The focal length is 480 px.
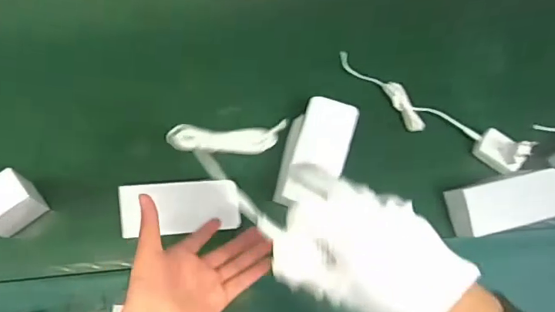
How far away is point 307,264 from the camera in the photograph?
1.138 ft

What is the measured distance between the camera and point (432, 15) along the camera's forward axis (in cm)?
75.8

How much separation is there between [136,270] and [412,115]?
47.2cm

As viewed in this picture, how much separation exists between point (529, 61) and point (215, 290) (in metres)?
0.622

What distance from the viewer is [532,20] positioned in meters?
0.775

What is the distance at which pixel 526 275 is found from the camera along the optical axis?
727 millimetres

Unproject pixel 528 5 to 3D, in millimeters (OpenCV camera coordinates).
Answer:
(349, -208, 770)

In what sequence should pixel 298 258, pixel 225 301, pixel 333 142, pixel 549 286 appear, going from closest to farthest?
1. pixel 298 258
2. pixel 225 301
3. pixel 333 142
4. pixel 549 286

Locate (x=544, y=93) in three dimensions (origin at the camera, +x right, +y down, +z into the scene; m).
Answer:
(0.388, -0.086, 0.790)

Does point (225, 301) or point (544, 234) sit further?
point (544, 234)

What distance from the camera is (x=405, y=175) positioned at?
2.329 ft

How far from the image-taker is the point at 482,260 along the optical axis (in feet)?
2.557

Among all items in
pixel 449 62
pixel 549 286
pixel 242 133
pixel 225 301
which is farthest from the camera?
pixel 449 62

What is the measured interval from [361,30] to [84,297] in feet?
1.787

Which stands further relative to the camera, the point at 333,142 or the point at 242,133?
the point at 333,142

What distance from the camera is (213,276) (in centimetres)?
40.7

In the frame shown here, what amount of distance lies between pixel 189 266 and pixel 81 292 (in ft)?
0.913

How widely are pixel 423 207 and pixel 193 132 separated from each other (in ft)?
1.312

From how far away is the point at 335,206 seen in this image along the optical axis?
34.8 cm

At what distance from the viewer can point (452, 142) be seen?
2.344ft

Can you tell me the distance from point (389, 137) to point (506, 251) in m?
0.250

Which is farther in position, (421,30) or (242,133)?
(421,30)

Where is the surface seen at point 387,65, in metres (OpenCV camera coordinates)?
(0.159, -0.132, 0.774)
